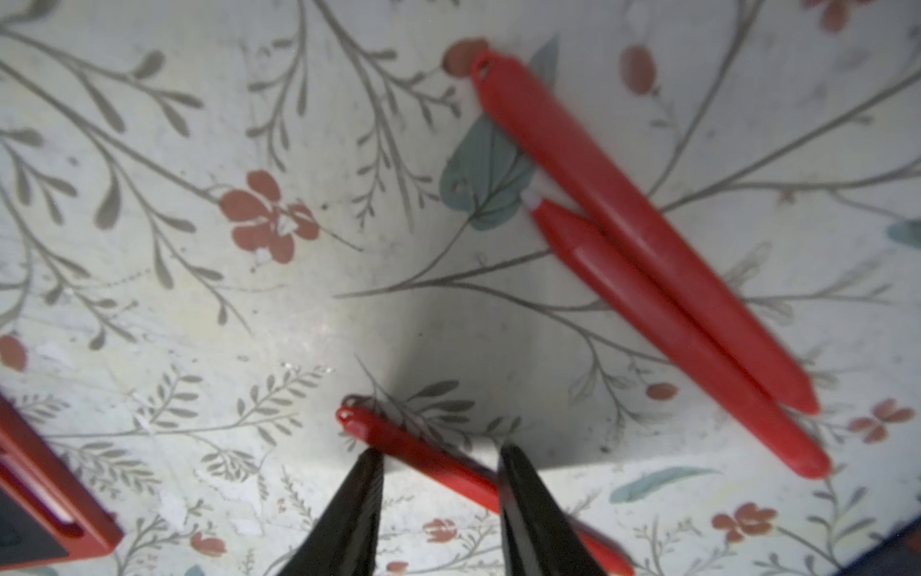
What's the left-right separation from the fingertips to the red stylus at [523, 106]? 1.3cm to the right.
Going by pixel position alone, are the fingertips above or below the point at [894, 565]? Above.
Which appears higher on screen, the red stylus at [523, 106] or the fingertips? The red stylus at [523, 106].
